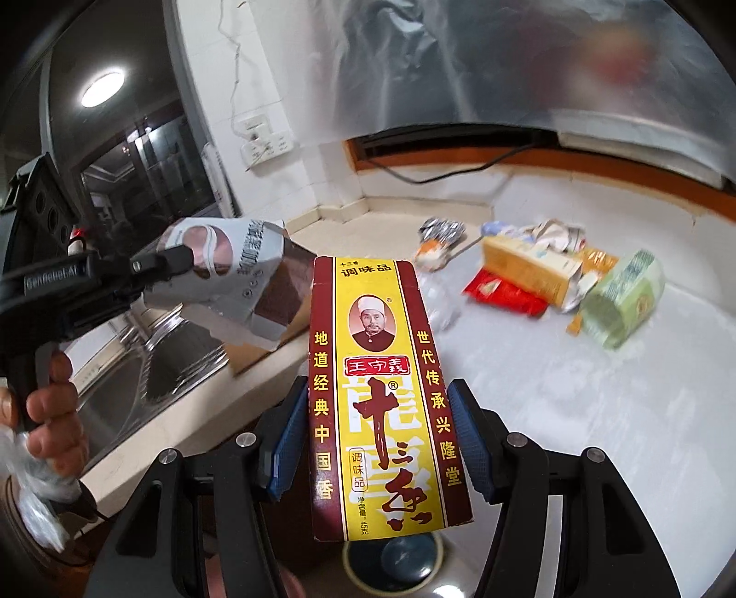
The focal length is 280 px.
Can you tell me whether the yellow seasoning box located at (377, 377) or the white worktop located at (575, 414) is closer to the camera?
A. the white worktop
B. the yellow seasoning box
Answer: B
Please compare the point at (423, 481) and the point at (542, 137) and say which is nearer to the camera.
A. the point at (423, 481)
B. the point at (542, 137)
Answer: A
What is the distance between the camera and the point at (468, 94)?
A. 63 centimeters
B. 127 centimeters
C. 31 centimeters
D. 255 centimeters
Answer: C
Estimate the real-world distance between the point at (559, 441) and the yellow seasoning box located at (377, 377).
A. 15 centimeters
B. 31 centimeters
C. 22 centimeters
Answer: A
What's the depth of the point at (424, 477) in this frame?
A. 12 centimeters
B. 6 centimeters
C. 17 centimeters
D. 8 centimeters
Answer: D
